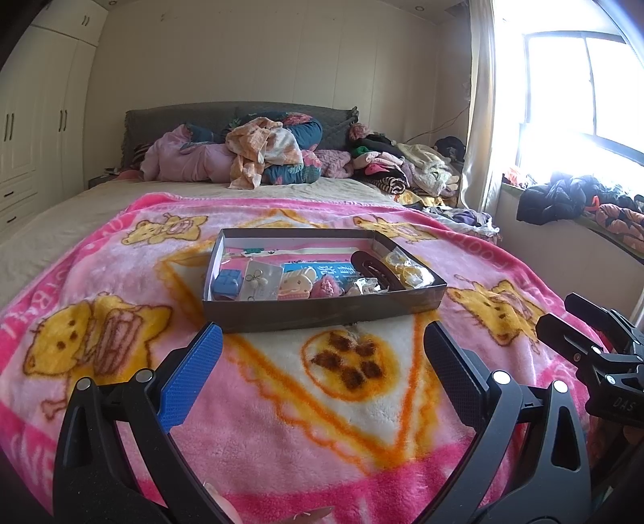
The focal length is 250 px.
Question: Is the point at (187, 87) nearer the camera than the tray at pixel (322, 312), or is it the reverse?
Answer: the tray at pixel (322, 312)

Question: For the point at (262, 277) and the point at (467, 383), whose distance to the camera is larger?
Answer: the point at (262, 277)

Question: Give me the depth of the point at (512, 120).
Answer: 52.1 in

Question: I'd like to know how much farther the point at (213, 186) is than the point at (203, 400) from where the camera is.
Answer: 36.7 in

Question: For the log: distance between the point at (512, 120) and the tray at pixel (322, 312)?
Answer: 86.6 in

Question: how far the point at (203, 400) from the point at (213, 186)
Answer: 44.1 in

